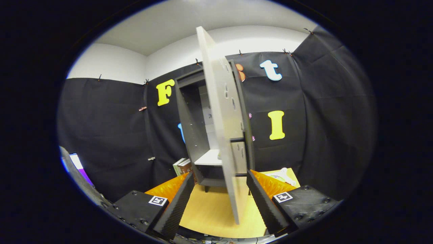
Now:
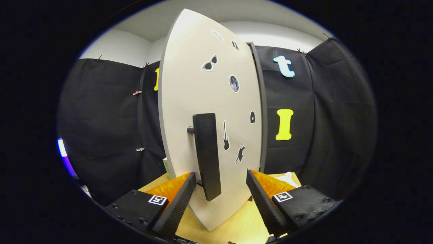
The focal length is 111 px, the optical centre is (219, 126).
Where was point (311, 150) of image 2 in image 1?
[307, 146]
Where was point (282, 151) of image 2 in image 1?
[277, 150]
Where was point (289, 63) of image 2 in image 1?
[275, 66]
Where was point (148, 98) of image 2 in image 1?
[153, 112]
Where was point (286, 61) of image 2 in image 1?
[272, 65]
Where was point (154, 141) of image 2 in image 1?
[163, 151]
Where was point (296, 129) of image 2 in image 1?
[288, 128]
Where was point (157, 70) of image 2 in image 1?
[157, 86]
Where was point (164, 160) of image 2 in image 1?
[174, 165]
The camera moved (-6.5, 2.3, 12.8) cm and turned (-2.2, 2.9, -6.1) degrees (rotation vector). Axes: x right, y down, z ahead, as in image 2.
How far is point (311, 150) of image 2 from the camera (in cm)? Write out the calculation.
In image 1: (307, 146)
Lens distortion: too large to triangulate
Estimated depth ~ 75.4 cm
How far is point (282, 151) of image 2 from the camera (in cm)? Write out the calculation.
In image 1: (277, 150)
Lens distortion: too large to triangulate
Estimated depth ~ 83.0 cm
